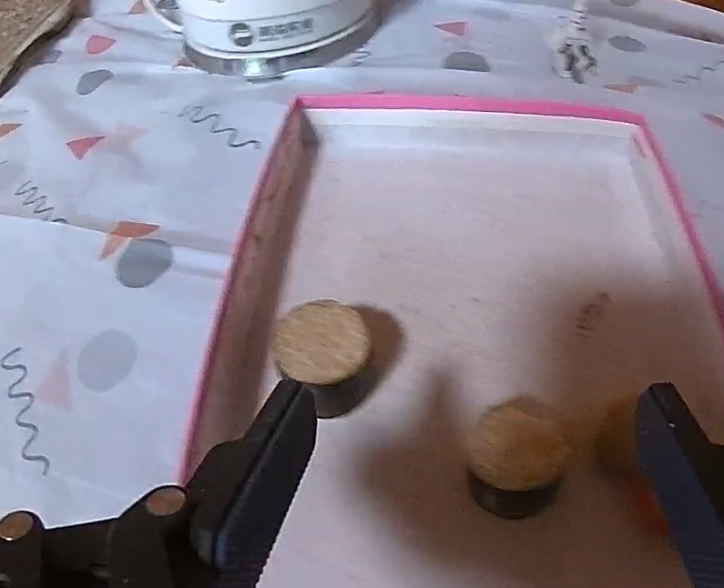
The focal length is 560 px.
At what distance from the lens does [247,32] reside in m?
0.333

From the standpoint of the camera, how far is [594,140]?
272mm

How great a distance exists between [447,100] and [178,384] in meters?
0.193

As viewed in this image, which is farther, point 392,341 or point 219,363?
point 392,341

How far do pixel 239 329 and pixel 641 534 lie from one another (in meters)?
0.164

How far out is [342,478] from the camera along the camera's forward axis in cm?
18.8

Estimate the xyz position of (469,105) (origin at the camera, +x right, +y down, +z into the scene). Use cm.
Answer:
(5.5, -9.9, 27.8)

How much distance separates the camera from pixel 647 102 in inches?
11.88

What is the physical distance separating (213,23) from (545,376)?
0.299m

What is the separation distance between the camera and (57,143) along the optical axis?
0.326 m

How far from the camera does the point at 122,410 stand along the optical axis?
21.3 centimetres

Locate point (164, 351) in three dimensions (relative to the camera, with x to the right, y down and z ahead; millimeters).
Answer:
(-85, 26, 229)

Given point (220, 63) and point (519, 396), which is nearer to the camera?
point (519, 396)

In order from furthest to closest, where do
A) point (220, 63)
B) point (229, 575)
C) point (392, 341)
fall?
point (220, 63) → point (392, 341) → point (229, 575)

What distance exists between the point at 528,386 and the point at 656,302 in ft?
0.243

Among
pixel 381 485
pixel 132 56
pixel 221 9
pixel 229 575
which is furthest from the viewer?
pixel 132 56

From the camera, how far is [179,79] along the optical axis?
357 millimetres

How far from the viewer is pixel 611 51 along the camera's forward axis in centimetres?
36.7

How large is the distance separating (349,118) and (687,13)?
12.49 inches

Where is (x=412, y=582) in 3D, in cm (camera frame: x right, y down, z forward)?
(1.2, 9.4, 16.4)

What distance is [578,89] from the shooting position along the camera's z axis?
1.028ft

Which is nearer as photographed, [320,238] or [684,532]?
[684,532]

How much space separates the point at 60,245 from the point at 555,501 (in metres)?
0.264
